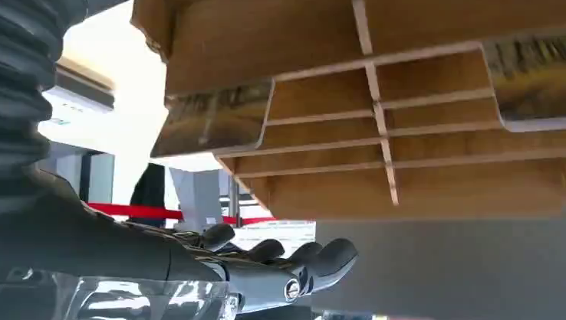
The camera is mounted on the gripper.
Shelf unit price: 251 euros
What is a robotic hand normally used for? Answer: Grasping and handling objects
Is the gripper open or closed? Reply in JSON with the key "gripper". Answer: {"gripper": "open"}
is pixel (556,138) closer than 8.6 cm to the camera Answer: No.
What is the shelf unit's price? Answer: 251 euros
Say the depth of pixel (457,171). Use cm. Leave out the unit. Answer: 23.1
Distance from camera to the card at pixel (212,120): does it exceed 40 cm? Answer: No.
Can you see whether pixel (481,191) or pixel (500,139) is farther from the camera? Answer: pixel (481,191)
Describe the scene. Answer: A black robotic hand reaches in from the left beneath a brown wooden structure divided by thin strips. Two rounded-corner panels with dark, brownish images are on the structure. Behind the hand is a bright indoor area with a red band across it.
